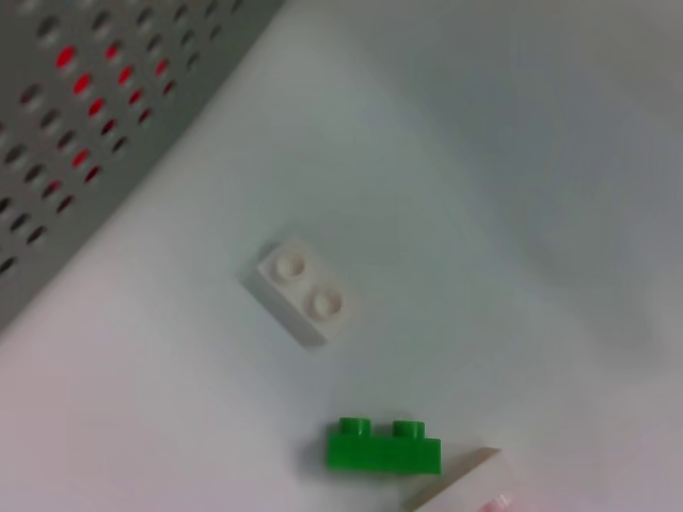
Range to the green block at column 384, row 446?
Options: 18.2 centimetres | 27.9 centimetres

18.2 centimetres

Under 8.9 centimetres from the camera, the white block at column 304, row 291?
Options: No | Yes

No

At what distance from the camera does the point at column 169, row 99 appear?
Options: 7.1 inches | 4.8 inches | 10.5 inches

7.1 inches

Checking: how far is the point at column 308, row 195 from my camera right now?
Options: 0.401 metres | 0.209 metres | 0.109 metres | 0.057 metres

0.209 metres

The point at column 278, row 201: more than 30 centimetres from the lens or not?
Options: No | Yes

No

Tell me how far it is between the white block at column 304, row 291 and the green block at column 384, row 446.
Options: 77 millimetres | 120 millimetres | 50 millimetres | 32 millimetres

50 millimetres

